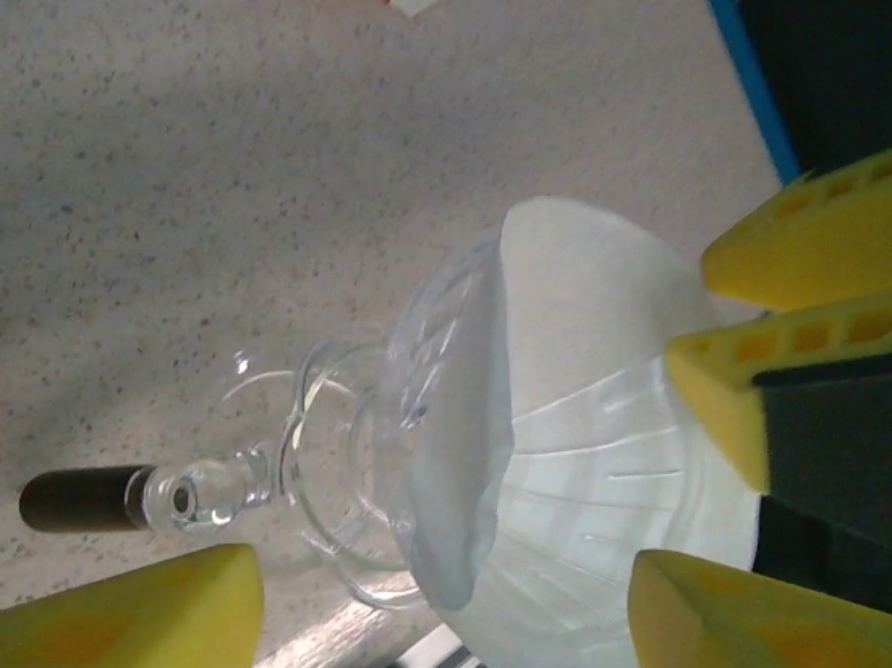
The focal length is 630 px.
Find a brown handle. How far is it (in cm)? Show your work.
Pixel: (63, 500)
Edges: (86, 469), (86, 531)
Size in pixels = 531 − 469 = 62 px
Actual size ≈ 1.9 cm
Depth = focal length × actual size ÷ size in pixels = 630 × 1.9 ÷ 62 = 19.3 cm
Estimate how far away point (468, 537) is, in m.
0.111
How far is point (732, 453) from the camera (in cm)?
14.7
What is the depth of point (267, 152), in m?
0.325
